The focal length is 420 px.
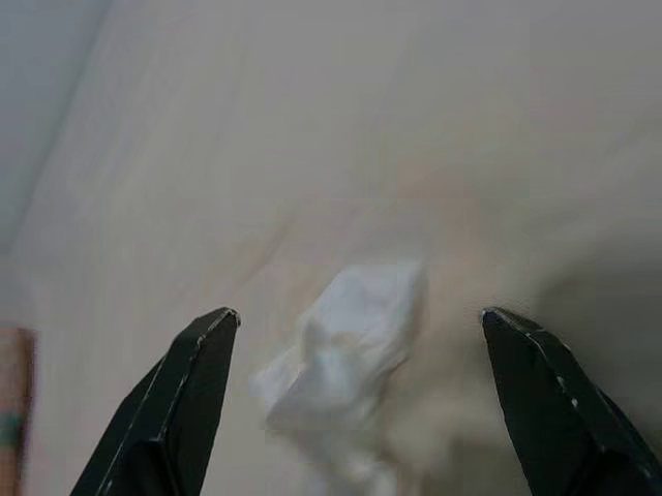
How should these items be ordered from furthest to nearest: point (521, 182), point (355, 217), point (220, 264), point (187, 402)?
1. point (220, 264)
2. point (355, 217)
3. point (521, 182)
4. point (187, 402)

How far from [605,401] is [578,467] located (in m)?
0.012

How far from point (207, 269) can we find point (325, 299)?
99mm

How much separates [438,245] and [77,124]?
0.939 m

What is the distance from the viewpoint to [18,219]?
3.087ft

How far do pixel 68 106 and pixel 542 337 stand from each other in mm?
1070

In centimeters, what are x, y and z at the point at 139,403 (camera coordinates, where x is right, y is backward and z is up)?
(-3.3, -7.1, -2.6)

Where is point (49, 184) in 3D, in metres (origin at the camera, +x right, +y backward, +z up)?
(-0.588, -0.870, 0.131)

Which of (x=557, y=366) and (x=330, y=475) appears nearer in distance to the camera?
(x=557, y=366)

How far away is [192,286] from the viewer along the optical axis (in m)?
0.225

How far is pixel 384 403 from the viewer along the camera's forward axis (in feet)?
0.397

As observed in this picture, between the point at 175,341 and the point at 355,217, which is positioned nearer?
the point at 175,341

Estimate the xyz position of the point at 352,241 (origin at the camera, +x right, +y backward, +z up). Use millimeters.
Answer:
(6, -143, 2)

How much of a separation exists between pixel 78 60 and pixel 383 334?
1.031m

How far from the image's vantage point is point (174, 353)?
8.1 centimetres

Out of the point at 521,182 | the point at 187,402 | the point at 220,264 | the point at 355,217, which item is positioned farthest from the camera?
the point at 220,264

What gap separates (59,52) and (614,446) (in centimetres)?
109.4

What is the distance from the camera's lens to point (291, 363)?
0.140 m

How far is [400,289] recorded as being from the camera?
123 mm

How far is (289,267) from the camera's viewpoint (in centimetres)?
16.6

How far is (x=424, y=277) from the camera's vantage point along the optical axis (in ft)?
0.393

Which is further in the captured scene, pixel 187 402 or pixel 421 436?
pixel 421 436

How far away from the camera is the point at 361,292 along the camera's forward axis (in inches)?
5.18
